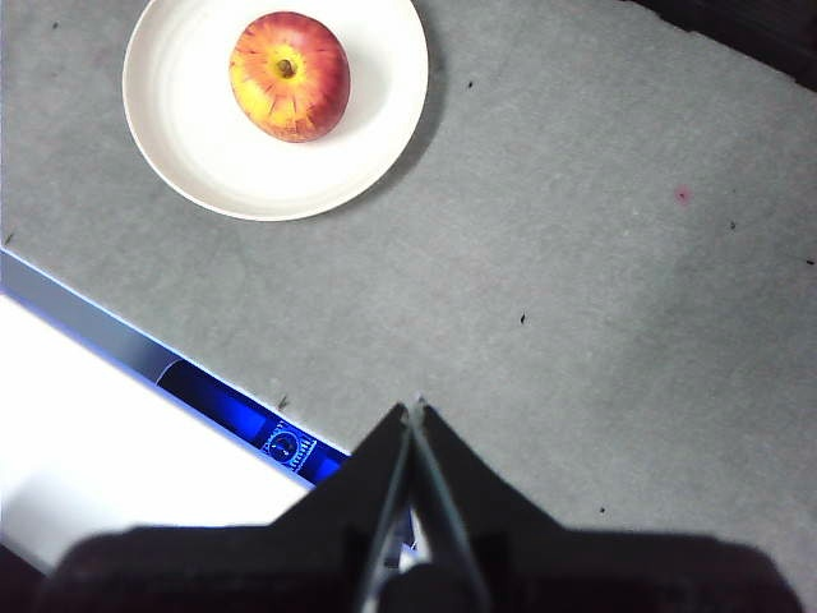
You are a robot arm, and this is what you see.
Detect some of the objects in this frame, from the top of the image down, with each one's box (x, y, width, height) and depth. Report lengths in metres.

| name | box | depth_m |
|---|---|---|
| white plate | [123, 0, 305, 220] | 0.393 |
| red yellow apple | [230, 11, 120, 131] | 0.338 |

